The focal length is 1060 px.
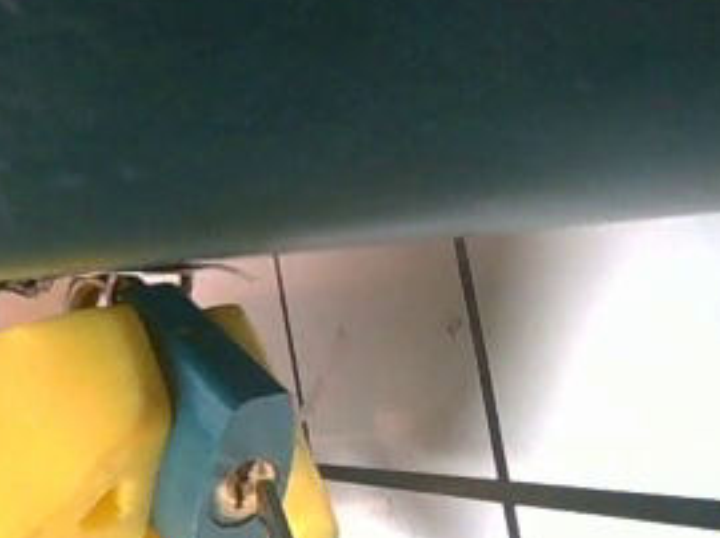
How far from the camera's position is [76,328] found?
0.363 ft

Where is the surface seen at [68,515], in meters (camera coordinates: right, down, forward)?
(-0.030, 0.025, 0.106)

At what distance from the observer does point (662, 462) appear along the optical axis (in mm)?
142

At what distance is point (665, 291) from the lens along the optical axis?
137mm

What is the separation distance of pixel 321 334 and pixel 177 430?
144 mm

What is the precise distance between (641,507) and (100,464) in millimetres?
79

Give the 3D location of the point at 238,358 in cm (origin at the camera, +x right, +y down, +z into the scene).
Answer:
(-1.3, 0.9, 11.1)

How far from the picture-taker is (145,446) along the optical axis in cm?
10.9

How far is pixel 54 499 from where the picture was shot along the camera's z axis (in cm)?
10.5

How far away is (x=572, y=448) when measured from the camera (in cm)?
16.2

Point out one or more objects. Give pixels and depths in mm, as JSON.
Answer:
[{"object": "padlock", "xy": [209, 432], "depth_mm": 107}, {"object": "key", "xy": [289, 536], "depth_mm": 128}]

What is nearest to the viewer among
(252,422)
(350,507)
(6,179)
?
(6,179)

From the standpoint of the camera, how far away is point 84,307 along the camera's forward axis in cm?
11.4

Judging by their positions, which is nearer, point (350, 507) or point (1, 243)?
point (1, 243)

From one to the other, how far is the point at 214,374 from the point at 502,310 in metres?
0.08

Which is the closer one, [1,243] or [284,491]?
[1,243]

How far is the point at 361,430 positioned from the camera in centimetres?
23.8
